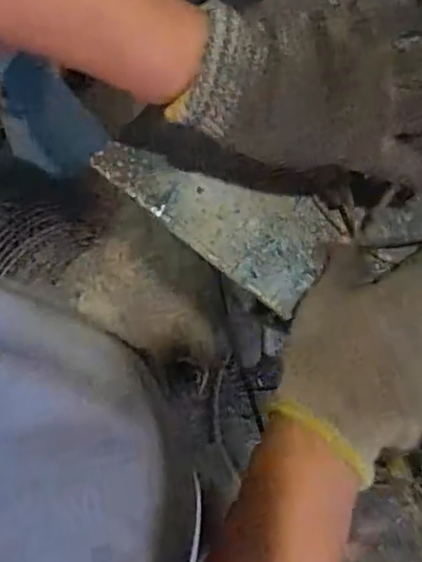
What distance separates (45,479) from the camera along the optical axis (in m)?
0.290

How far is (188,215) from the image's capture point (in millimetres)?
452

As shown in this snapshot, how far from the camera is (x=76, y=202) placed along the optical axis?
4.677ft

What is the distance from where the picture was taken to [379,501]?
1.218m

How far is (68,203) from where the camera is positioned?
1426 mm

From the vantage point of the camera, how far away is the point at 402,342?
0.351 meters

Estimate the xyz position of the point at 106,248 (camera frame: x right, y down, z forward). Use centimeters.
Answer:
(-23.2, -8.8, 144.1)

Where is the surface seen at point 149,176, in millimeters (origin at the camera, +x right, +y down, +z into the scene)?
(-46, -83, 464)

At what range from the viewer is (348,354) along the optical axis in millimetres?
353

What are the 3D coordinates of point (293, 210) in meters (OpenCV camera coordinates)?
(0.062, -0.055, 0.448)

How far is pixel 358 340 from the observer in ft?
1.159

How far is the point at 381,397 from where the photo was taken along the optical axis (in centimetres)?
35.3
